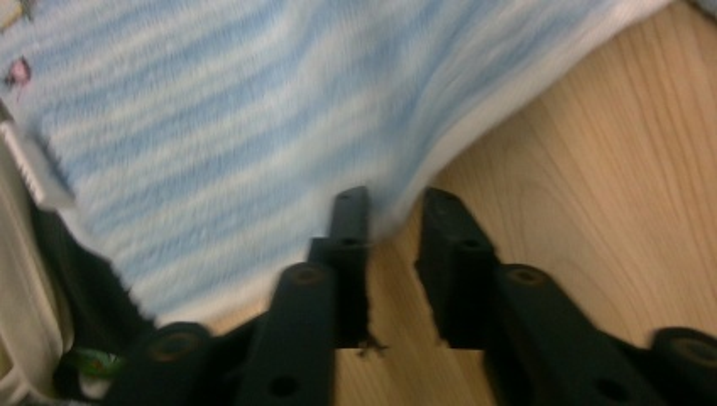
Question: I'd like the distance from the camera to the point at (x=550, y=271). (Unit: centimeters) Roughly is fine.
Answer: 13 cm

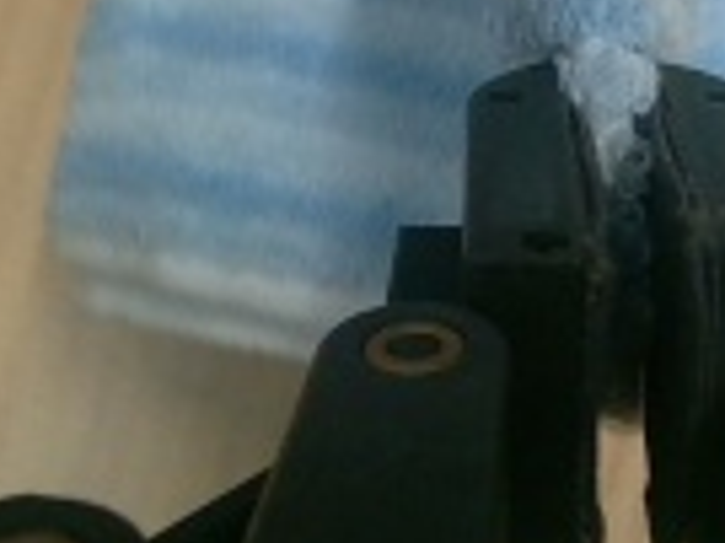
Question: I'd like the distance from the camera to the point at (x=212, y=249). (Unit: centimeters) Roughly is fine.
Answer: 17 cm

